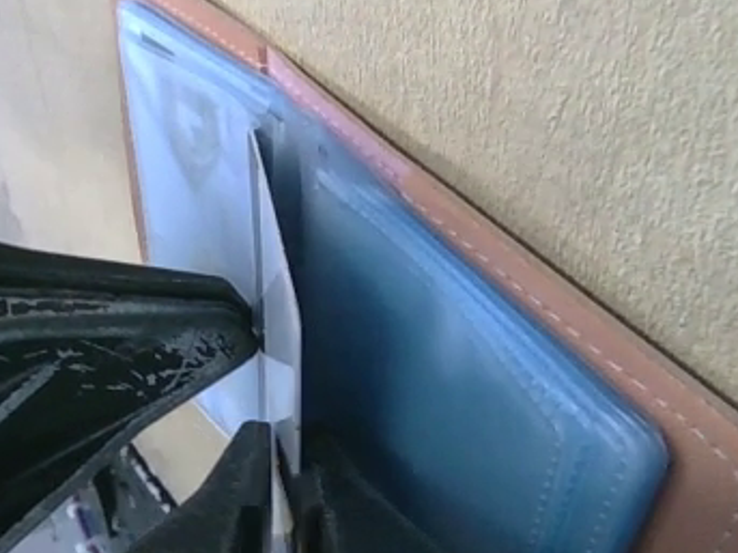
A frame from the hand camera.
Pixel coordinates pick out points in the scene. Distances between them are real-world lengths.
Q: Next, the distance between pixel (x=315, y=106) and pixel (x=577, y=229).
A: 2 in
Q: distance camera pixel (x=211, y=80)
A: 6 in
Q: What's the as-the-crow-flies distance from pixel (x=24, y=360) to pixel (x=5, y=474)?
A: 1 in
Q: How distant is pixel (x=214, y=302) from pixel (x=616, y=20)?
A: 4 in
